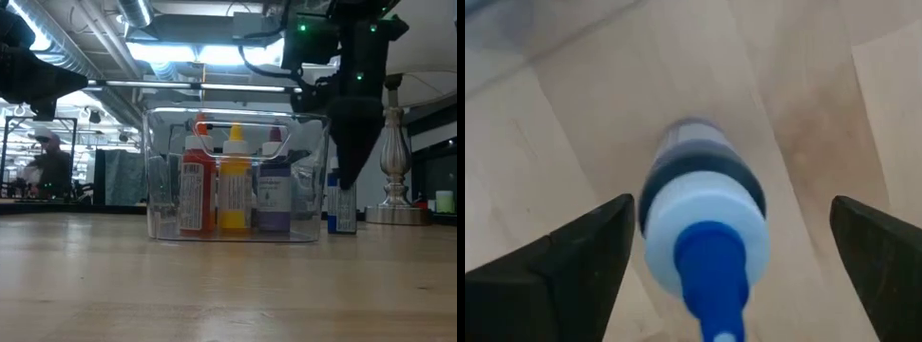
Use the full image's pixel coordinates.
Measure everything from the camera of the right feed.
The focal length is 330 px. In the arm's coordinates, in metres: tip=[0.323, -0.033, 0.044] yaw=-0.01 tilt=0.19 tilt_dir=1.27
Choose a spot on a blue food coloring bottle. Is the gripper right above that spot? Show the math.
Blue food coloring bottle: pixel (705, 231)
Where the gripper would land: (738, 218)
Error right in the picture ≈ -0.012 m
Error up in the picture ≈ 0.010 m (as if seen from straight overhead; perspective puts the point's pixel below the landing spot)
Picture right, in the arm's axes = (cos(yaw), sin(yaw)) = (cos(-0.01), sin(-0.01)) = (1.000, -0.010)
Picture up, in the arm's axes = (-sin(yaw), cos(yaw)) = (0.010, 1.000)
Move = error right × picture right + error up × picture up = -0.012 × (1.000, -0.010) + 0.010 × (0.010, 1.000) = (-0.012, 0.010) m
Goal = tip + move = (0.323, -0.033) + (-0.012, 0.010) = (0.311, -0.023) m
Distance to move = √((-0.012)² + 0.010²) = 0.016 m
Lined up (within 0.02 m)? 0.016 < 0.02, so yes
